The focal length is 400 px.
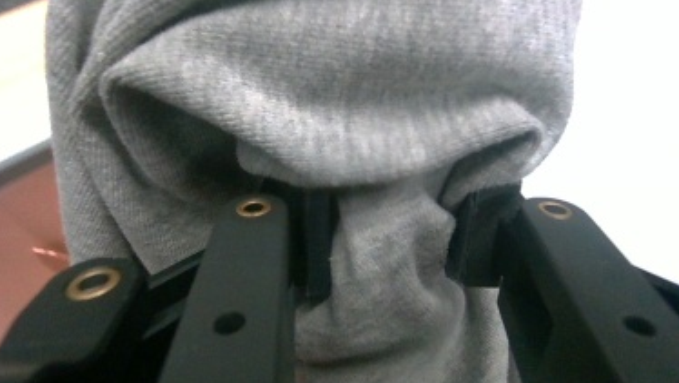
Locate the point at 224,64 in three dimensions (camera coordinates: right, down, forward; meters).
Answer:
(-0.021, -0.023, 0.072)

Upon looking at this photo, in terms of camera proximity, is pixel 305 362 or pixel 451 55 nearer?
pixel 451 55

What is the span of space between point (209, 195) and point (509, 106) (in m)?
0.068

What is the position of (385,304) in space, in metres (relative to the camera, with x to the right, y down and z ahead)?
(0.010, 0.024, 0.085)

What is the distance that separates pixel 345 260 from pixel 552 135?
5.1 centimetres

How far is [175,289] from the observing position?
0.075 meters

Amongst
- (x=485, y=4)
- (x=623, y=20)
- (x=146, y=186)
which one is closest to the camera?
(x=485, y=4)

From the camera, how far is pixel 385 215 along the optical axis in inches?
3.19

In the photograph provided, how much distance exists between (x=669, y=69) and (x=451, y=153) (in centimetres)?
33.0

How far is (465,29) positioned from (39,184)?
0.313 meters

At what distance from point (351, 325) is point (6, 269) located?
26.7cm

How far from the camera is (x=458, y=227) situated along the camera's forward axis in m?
0.085

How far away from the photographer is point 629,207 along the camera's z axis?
0.254 metres

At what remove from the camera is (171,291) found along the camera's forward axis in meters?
0.074

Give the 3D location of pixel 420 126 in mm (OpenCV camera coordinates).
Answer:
(16, -13, 76)

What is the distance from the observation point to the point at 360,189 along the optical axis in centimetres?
8.0

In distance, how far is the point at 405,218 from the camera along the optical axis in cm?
8.1

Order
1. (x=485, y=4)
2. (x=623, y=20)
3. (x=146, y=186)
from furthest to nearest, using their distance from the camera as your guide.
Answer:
(x=623, y=20) > (x=146, y=186) > (x=485, y=4)

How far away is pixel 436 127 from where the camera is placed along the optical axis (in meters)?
0.075

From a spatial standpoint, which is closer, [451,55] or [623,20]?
[451,55]

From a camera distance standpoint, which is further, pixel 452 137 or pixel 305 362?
pixel 305 362

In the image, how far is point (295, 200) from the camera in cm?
8.4
